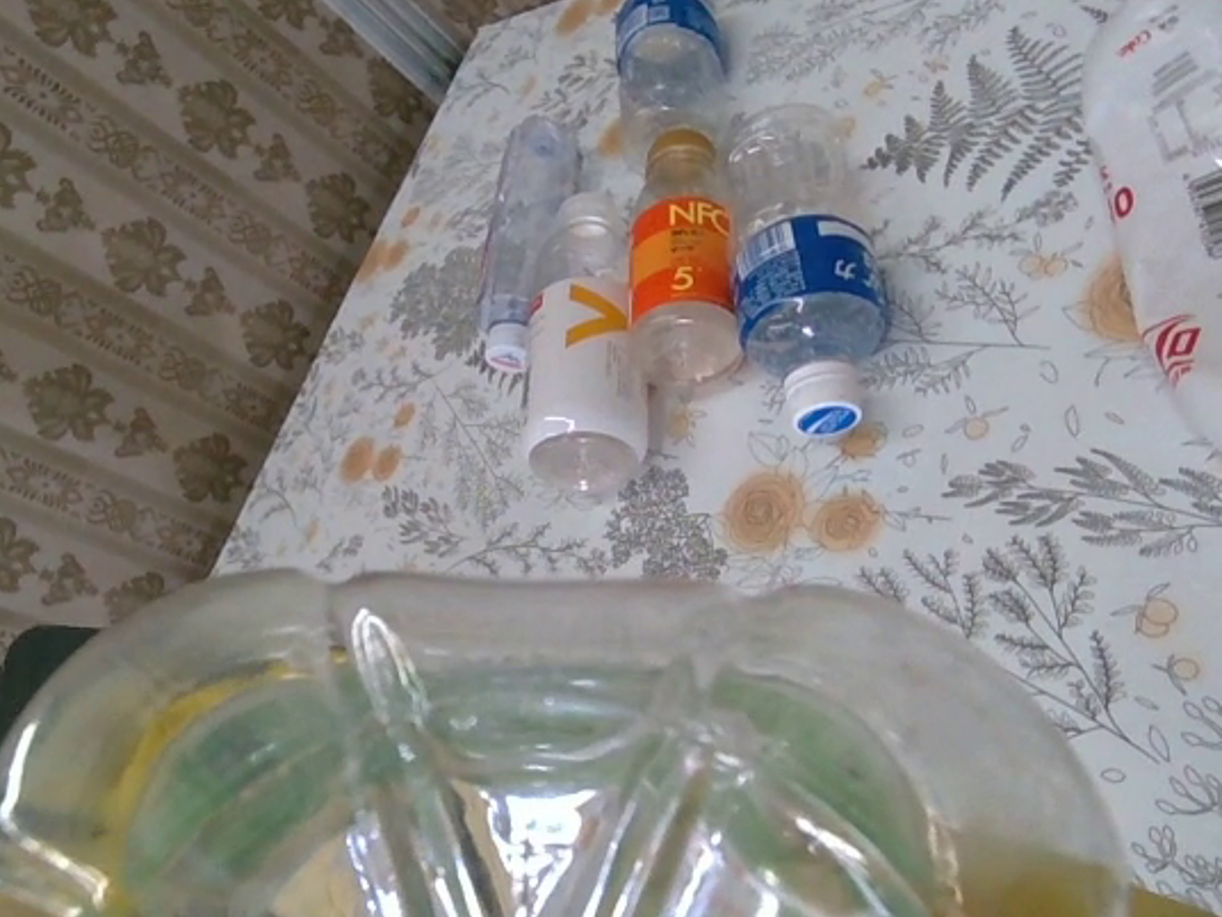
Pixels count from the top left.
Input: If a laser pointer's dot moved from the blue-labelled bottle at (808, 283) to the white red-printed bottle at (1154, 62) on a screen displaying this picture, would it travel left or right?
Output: right
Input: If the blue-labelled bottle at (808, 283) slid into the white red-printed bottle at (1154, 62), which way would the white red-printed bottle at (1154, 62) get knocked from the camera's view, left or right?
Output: right
